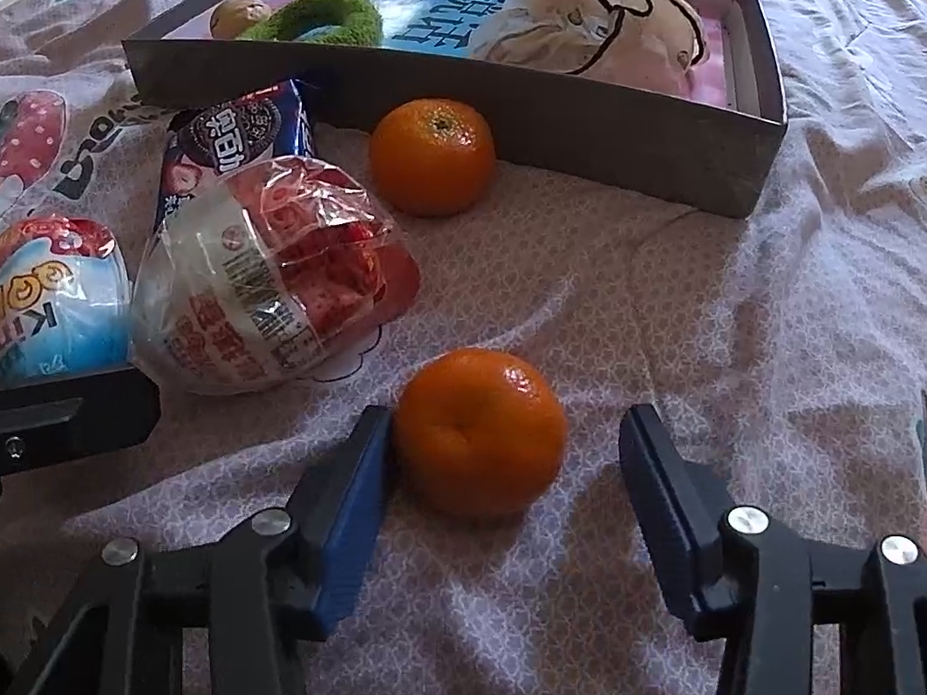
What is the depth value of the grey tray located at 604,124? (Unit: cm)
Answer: 16.6 centimeters
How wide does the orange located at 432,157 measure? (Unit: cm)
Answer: 4.0 centimeters
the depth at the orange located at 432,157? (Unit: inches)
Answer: 6.0 inches
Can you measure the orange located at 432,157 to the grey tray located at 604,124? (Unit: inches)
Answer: 2.2 inches
